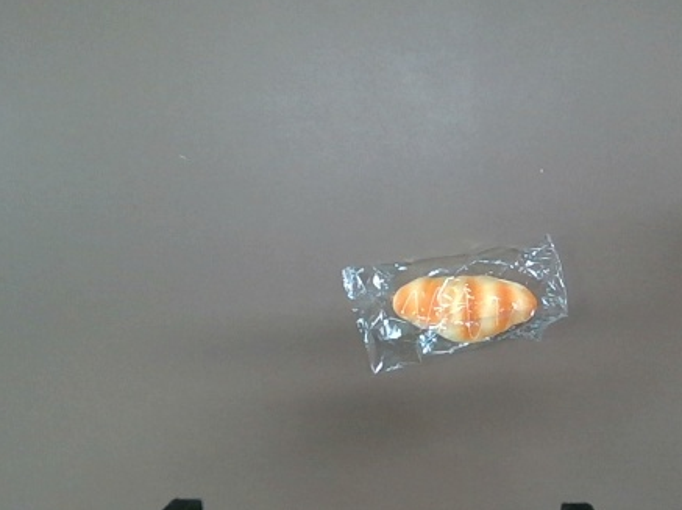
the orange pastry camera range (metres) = 0.544
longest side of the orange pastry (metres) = 0.128
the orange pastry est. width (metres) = 0.062
